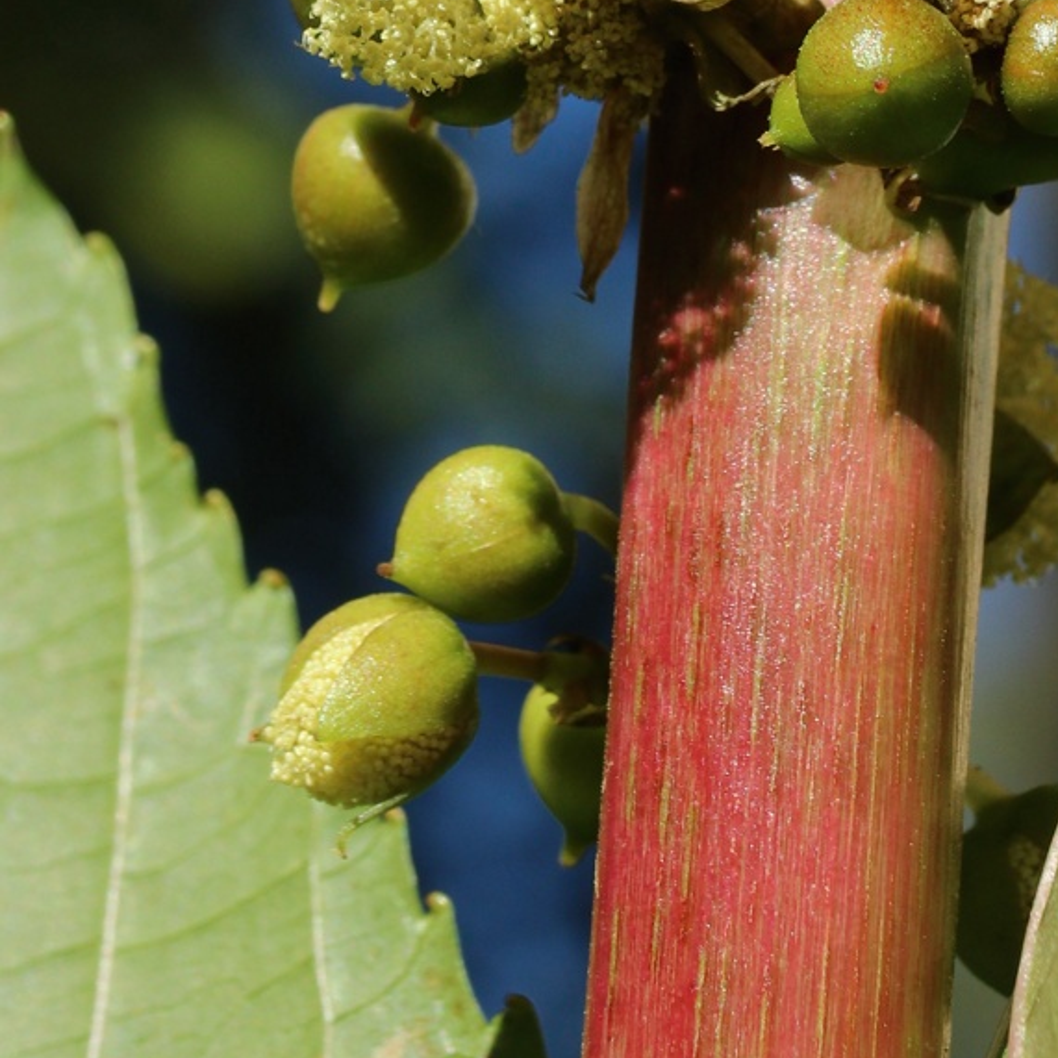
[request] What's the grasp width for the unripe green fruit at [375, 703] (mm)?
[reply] Maybe 10 mm.
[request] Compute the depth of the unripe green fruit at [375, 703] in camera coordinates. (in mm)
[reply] Estimated at 170 mm.
